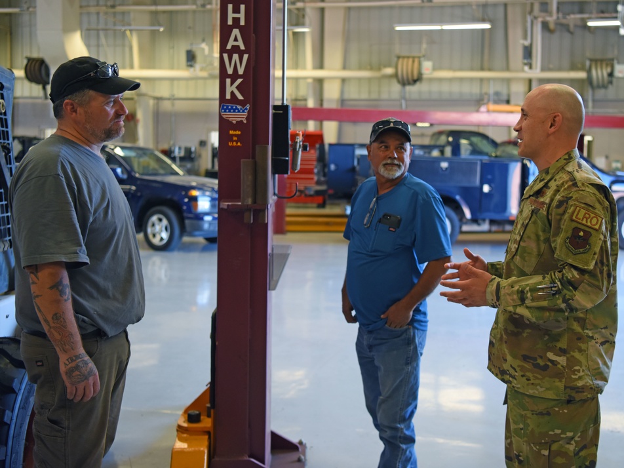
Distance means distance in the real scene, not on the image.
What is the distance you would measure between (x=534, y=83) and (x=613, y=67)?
206 centimetres

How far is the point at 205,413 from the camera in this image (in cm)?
301

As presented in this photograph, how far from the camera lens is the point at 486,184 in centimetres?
1040

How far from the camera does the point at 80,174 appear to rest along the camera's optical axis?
1.97 meters

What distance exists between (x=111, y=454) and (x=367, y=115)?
973 cm

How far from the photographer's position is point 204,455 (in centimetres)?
266

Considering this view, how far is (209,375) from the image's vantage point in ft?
14.6

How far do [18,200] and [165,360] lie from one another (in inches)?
118

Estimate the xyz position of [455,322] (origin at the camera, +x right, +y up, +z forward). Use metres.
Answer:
(1.36, -0.84, 5.98)

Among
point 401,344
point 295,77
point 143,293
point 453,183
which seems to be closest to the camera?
point 143,293

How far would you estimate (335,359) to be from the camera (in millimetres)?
4752

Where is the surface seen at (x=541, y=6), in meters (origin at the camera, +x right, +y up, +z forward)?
(6.63, 6.58, 18.27)

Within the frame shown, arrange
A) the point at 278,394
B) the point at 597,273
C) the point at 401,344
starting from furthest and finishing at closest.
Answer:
the point at 278,394
the point at 401,344
the point at 597,273

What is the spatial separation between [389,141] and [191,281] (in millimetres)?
5155

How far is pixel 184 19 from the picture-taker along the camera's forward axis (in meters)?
19.3

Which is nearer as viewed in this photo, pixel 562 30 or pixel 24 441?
pixel 24 441

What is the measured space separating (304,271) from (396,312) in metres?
5.72

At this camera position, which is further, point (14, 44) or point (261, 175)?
point (14, 44)

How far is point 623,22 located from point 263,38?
11309 millimetres

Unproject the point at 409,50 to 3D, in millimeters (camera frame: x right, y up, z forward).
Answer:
(2902, 5427, 18666)

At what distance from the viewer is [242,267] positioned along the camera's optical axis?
2.65 meters

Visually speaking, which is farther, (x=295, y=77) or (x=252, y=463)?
(x=295, y=77)

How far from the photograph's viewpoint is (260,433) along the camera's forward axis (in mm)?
2766
